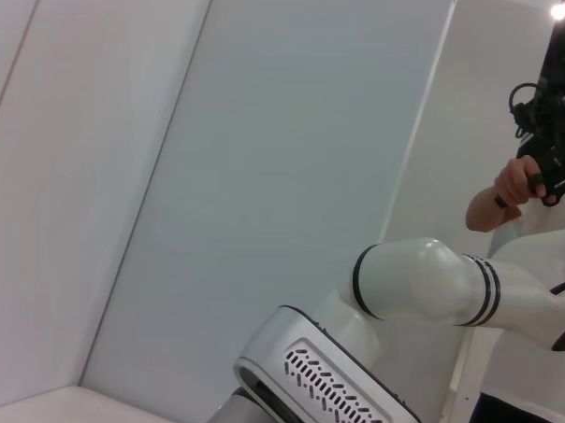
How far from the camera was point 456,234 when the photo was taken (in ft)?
6.199

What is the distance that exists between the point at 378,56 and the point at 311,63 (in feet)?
0.359

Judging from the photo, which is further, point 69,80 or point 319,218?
point 319,218

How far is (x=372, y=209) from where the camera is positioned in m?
0.918

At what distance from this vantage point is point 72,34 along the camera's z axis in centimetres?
67.4

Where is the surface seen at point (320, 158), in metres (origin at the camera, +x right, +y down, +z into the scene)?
(0.062, -0.088, 0.936)

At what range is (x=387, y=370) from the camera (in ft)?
6.385

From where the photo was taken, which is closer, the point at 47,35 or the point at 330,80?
the point at 47,35

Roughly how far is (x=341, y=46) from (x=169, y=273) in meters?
0.474

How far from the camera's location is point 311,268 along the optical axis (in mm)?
917

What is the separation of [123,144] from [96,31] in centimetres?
18.7

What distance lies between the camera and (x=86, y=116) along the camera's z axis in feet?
2.449

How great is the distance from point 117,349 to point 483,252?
1310 mm

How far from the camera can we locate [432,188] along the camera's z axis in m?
1.912

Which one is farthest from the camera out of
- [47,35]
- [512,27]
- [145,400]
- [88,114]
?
[512,27]

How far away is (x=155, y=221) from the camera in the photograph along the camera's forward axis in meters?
0.962

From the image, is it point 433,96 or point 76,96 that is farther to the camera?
point 433,96

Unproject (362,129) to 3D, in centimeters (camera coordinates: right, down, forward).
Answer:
(13.1, -13.5, 93.3)

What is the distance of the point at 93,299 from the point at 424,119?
1372mm

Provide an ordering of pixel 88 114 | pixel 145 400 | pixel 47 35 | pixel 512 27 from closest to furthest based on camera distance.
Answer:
1. pixel 47 35
2. pixel 88 114
3. pixel 145 400
4. pixel 512 27

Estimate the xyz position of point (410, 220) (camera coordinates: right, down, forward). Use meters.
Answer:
(0.428, 0.031, 1.913)

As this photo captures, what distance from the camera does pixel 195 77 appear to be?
98.2 centimetres

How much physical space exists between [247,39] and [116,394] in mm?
626
